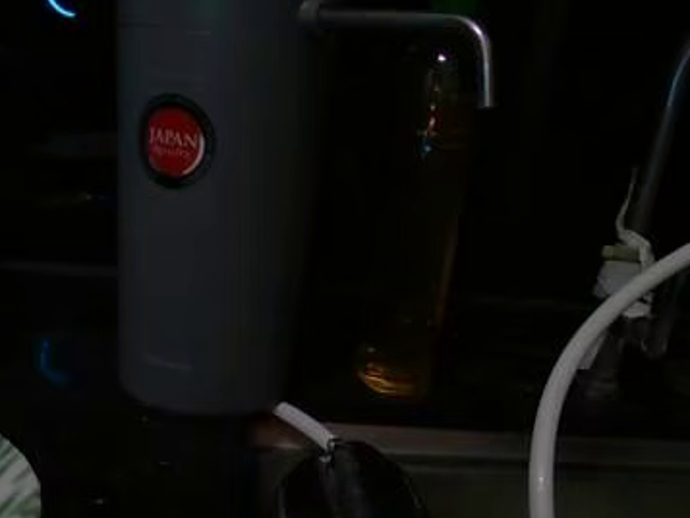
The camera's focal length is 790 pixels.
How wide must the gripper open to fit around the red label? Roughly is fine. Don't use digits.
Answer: three centimetres
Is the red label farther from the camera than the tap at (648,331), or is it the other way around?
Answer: the tap
